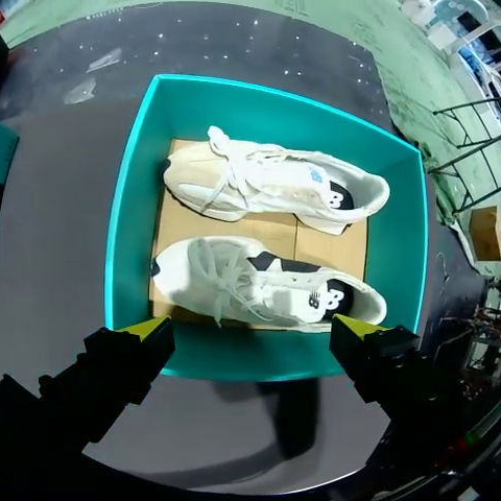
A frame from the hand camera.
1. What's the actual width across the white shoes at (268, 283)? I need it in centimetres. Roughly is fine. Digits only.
8
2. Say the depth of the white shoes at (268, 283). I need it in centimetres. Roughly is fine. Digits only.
23
